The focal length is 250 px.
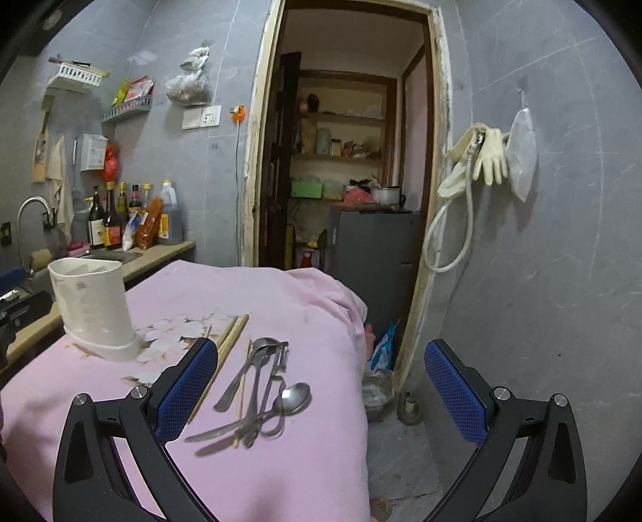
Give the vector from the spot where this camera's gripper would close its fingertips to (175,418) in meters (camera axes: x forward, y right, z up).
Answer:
(-0.065, -0.051, -0.016)

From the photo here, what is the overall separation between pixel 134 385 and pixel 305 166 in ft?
6.912

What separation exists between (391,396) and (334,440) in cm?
99.2

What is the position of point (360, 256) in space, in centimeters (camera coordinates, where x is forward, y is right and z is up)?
(127.2, 22.0, 5.9)

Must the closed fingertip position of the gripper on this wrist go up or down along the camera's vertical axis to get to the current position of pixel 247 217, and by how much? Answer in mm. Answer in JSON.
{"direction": "up", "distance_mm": 226}

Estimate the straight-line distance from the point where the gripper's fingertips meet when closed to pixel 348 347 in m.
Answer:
0.236

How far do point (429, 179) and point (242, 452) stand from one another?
3.341ft

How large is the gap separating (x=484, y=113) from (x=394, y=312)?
1130 mm

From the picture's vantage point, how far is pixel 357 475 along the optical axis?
0.159 meters

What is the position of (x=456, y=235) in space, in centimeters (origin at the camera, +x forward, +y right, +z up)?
(84.9, 53.6, 12.7)

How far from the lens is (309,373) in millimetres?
285

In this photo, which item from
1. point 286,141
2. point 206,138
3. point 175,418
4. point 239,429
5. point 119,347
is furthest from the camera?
point 286,141

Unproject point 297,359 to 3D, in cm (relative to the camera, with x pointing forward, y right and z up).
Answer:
(31.1, -2.8, -12.1)

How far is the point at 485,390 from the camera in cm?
6.4

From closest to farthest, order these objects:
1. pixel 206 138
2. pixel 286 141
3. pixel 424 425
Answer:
pixel 206 138, pixel 424 425, pixel 286 141

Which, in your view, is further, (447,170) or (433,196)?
(433,196)

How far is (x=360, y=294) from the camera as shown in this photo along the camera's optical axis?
1.333 meters

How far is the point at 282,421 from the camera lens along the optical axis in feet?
0.682

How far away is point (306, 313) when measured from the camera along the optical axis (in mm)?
428

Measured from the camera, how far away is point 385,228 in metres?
1.235

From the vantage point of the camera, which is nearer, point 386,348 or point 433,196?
point 433,196

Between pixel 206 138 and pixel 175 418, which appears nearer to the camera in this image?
pixel 175 418

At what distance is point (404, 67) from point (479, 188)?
165.5cm

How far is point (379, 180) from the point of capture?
6.641ft

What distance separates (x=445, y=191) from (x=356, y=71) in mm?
1755

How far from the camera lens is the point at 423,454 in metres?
0.740

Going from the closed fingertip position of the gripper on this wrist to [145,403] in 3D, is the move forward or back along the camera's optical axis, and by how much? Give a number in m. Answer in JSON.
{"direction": "back", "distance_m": 0.072}
